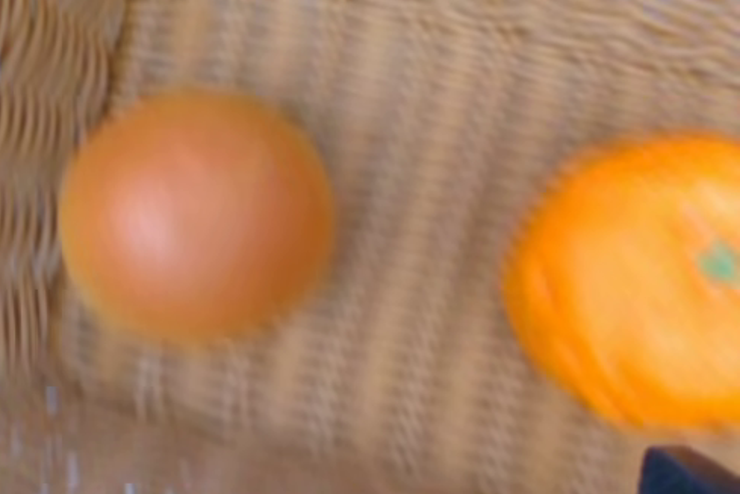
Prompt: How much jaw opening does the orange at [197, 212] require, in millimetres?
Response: 69 millimetres

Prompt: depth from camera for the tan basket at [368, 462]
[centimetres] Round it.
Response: 27 centimetres

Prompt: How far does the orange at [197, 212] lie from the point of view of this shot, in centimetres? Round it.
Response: 21 centimetres

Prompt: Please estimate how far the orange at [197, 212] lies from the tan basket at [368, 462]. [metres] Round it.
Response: 0.10 metres

